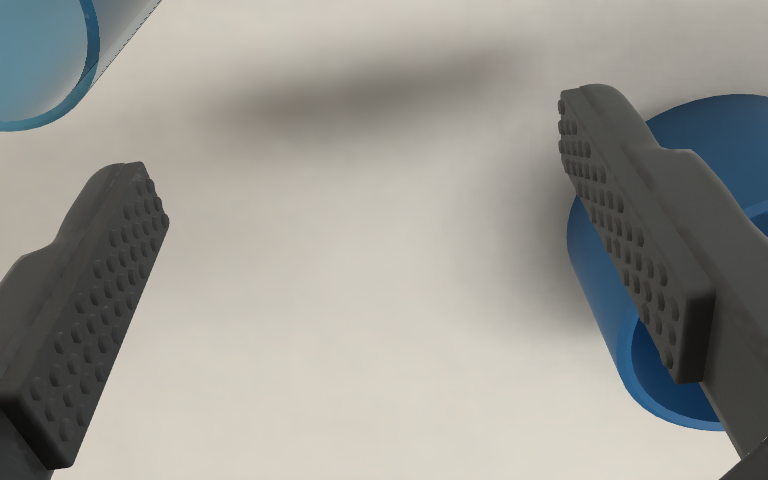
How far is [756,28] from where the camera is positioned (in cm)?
16.3

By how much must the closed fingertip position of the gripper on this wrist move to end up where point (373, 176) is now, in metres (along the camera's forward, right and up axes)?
(0.049, 0.003, 0.001)

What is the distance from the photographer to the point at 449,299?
210 mm

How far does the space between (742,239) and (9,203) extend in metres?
0.18

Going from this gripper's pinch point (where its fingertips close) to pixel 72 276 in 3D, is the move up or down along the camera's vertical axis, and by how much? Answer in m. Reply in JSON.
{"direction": "down", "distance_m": 0.021}

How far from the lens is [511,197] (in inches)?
7.43

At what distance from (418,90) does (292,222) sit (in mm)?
52

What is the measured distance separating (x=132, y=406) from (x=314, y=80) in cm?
13.6

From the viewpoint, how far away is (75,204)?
120 mm

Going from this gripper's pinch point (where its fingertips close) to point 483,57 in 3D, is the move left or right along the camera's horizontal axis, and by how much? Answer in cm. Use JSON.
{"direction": "right", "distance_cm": 3.0}

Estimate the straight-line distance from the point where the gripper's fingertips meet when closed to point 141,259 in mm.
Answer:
45

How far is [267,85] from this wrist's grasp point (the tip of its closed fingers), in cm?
4.6

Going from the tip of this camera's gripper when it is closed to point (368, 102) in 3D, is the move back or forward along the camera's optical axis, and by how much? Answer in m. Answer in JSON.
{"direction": "forward", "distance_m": 0.037}

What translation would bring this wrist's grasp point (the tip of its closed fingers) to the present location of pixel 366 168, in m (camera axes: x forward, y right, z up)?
(0.048, 0.001, 0.003)

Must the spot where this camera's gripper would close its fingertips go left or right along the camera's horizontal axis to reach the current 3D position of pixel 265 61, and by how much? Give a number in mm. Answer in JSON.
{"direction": "left", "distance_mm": 23}

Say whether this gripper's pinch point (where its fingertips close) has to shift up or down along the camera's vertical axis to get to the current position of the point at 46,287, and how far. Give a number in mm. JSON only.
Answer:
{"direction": "down", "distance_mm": 23}

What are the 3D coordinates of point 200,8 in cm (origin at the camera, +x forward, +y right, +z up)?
(15.6, -4.2, 5.4)

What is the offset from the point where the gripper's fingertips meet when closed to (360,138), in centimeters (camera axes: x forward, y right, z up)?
(4.3, 0.0, 1.1)

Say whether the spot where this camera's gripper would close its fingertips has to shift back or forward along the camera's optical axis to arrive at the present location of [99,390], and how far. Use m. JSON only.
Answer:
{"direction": "back", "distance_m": 0.031}

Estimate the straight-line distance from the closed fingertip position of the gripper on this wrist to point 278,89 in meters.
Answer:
0.04
